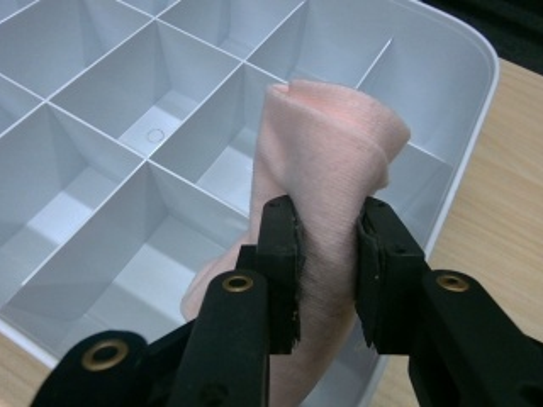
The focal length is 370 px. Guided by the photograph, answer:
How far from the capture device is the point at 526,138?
0.274 meters

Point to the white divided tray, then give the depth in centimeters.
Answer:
(477, 70), 19.7 centimeters

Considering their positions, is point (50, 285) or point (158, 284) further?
point (158, 284)

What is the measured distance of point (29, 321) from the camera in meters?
0.137

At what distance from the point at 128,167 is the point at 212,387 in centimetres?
16.4

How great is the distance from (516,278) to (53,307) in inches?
9.86

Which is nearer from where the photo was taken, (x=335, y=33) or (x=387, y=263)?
(x=387, y=263)

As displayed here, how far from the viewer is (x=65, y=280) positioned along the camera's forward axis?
164mm

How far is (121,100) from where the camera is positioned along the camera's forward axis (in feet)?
0.752

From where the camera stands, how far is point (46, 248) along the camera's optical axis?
0.206m

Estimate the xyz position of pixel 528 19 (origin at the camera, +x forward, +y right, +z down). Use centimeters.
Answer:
(153.3, 112.0, -80.3)

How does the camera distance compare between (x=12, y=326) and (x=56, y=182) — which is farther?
(x=56, y=182)

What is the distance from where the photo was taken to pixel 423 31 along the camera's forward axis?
0.214m

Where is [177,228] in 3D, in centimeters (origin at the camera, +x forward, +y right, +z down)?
(21.5, -5.3, 1.4)

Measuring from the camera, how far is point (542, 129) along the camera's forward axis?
0.280m

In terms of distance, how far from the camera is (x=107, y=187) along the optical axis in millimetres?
225

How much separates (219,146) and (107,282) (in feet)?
0.330

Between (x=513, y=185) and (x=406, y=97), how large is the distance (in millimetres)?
99
